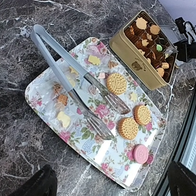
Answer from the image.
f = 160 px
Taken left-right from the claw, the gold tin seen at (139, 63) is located 6.8 cm right.
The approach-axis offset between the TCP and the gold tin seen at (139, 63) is 31.2 cm.
